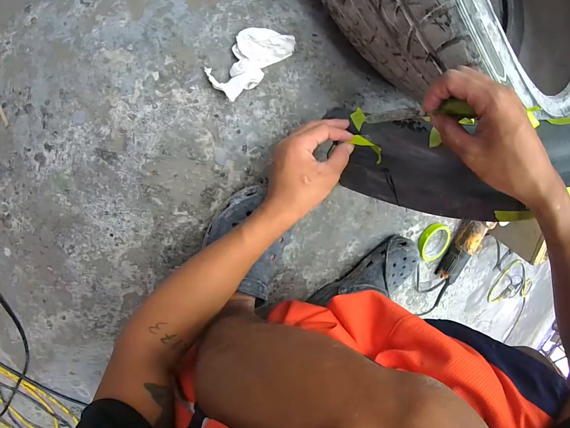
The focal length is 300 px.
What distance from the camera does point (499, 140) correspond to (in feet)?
0.590

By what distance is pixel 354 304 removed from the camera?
1.173 ft

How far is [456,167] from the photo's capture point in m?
0.273

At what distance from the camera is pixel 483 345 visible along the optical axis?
25.8cm

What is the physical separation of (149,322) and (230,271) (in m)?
0.104

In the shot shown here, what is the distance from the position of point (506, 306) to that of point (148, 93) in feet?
4.997

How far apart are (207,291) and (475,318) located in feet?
3.614

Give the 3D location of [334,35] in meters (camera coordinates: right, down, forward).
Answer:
(0.068, -0.259, 0.370)

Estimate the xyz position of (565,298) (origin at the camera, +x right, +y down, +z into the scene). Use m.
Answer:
(0.282, 0.070, 0.189)

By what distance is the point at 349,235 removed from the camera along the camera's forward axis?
53.0 centimetres

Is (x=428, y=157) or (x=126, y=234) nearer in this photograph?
(x=428, y=157)

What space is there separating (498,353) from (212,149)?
426 mm

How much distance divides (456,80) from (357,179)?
0.237 metres

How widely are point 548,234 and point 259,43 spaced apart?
0.377 meters

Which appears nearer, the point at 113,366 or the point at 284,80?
the point at 113,366

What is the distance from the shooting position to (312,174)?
329mm

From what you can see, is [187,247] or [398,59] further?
[187,247]

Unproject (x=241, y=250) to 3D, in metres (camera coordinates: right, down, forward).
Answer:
(-0.047, 0.039, 0.321)

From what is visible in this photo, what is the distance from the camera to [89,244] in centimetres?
36.2

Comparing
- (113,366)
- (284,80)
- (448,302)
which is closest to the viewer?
(113,366)

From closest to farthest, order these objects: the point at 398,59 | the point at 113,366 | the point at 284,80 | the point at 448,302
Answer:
the point at 113,366
the point at 398,59
the point at 284,80
the point at 448,302

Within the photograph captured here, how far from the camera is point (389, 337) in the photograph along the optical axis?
30.9 centimetres

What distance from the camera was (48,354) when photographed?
0.383m
